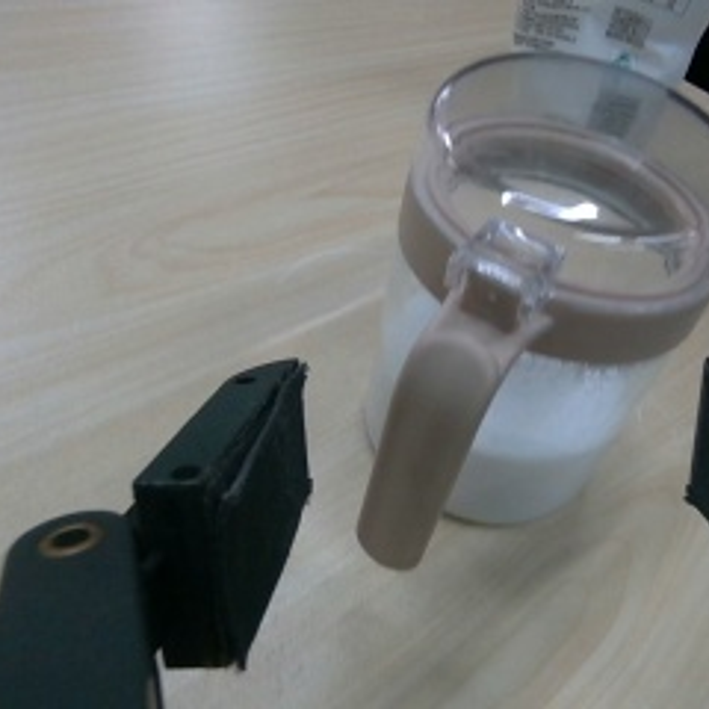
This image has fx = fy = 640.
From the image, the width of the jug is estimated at 6.8 centimeters.
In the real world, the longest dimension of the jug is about 13.4 centimeters.
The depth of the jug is 16.8 centimeters.
